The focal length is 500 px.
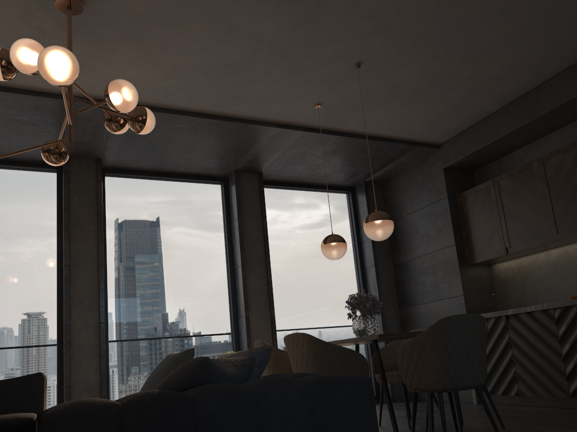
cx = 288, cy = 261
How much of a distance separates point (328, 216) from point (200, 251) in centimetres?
193

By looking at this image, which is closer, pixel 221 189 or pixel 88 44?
pixel 88 44

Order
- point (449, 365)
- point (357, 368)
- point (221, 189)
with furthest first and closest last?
1. point (221, 189)
2. point (357, 368)
3. point (449, 365)

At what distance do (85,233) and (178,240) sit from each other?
1.07m

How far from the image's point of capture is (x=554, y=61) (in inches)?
175

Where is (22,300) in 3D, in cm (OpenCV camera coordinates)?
(-272, 39, 509)

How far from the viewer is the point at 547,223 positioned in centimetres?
491

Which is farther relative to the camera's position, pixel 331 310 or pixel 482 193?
pixel 331 310

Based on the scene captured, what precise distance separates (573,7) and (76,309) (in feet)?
16.7

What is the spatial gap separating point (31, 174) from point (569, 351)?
5.66 m

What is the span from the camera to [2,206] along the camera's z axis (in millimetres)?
5196

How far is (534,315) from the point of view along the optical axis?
15.7 feet

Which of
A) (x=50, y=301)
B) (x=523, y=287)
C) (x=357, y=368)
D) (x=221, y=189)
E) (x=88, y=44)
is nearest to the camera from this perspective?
(x=357, y=368)

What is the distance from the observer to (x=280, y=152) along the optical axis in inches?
226

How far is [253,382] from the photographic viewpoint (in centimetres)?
175

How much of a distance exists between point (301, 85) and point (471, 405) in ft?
12.2

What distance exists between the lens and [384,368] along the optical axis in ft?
15.2

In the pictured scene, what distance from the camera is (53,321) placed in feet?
16.9

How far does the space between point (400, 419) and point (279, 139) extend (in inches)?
124

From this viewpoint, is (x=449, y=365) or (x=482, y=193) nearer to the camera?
(x=449, y=365)

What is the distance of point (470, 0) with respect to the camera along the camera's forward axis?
11.7 ft

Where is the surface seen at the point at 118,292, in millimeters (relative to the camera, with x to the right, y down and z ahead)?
(-1880, 346, 5506)

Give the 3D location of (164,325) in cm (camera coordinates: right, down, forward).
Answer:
(-140, 73, 564)
